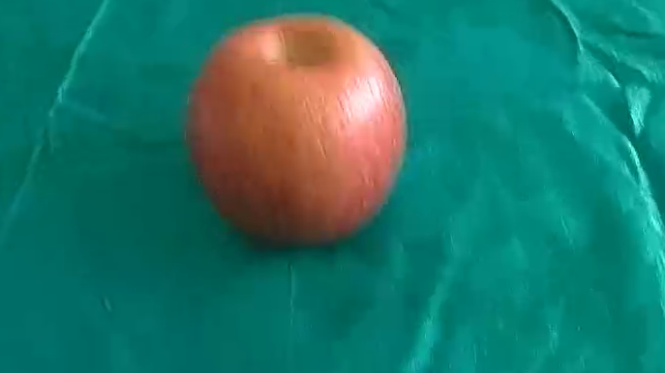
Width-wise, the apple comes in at 6.0 centimeters.
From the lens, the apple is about 14.7 centimeters away.
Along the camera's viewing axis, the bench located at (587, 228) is 16.8 centimeters out.
